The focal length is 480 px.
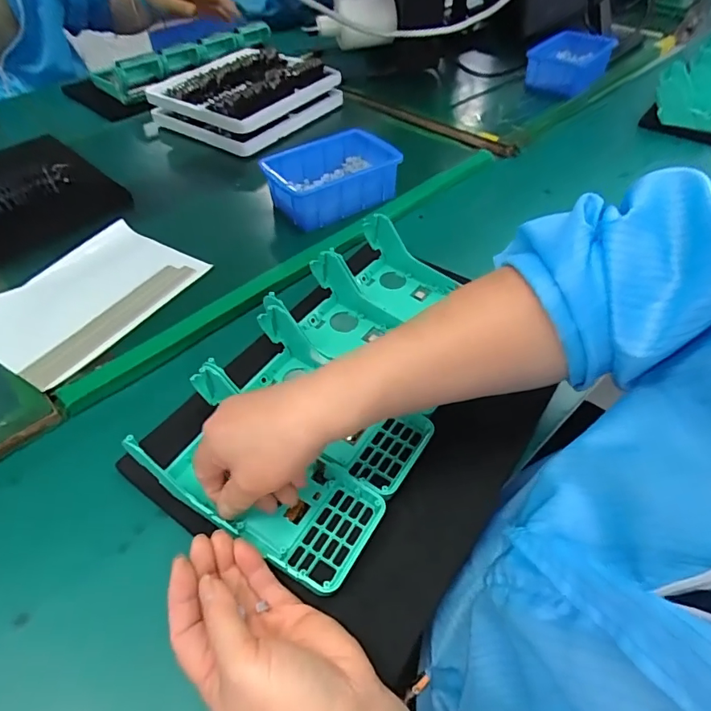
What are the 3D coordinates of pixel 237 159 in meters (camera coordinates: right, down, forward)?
(-0.164, -0.273, 0.666)

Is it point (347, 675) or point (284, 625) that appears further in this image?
point (284, 625)

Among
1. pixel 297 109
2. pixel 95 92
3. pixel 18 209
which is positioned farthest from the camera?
pixel 95 92

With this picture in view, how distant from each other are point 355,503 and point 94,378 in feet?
0.825

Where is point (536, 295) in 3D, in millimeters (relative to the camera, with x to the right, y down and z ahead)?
(104, -35, 276)

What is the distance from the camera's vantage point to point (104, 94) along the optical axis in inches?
33.87

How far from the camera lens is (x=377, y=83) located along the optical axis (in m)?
0.798

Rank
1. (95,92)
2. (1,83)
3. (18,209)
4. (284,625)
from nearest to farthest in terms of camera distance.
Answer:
(284,625) < (18,209) < (95,92) < (1,83)

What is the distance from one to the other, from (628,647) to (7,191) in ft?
2.371

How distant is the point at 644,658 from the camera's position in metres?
0.154

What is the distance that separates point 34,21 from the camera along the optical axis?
0.930m

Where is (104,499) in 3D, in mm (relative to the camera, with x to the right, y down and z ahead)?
(-195, 112, 373)

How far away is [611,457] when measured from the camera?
0.262 metres

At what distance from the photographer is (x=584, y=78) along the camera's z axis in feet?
2.574

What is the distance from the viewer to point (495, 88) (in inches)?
31.98

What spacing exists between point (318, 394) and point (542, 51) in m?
0.818

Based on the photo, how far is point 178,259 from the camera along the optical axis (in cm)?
51.7

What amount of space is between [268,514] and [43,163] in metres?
0.572

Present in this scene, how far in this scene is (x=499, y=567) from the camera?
0.257 meters

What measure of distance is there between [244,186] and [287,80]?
21.6cm

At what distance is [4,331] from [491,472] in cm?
45.5

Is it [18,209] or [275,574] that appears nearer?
[275,574]

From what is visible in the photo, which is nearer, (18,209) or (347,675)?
(347,675)
